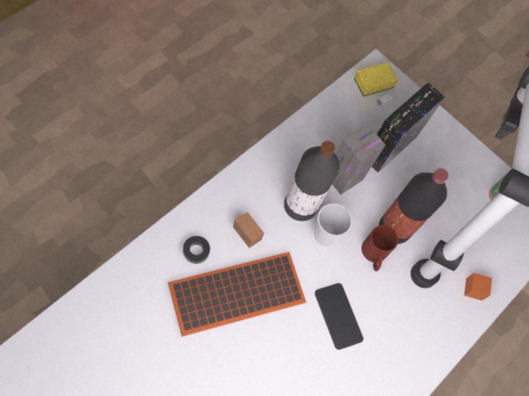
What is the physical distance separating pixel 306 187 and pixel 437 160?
1.583 ft

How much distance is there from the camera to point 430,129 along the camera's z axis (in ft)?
5.91

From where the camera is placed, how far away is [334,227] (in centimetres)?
162.6

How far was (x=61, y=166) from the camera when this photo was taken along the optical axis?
2.29 meters

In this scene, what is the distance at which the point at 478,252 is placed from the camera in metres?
1.67

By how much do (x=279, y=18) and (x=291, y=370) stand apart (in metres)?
1.65

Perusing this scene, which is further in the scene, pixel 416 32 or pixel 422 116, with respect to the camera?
pixel 416 32

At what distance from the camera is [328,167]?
1.40m

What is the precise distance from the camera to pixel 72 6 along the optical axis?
2.57m

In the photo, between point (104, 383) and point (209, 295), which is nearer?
point (104, 383)

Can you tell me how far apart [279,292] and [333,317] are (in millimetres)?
140

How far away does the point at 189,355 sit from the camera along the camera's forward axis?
57.56 inches

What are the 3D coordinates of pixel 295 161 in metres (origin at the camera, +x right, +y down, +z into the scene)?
(0.081, -0.096, 1.702)

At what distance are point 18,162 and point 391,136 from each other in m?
1.35

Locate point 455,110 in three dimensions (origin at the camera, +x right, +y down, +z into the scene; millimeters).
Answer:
(767, -350, 2614)

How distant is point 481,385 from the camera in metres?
2.17
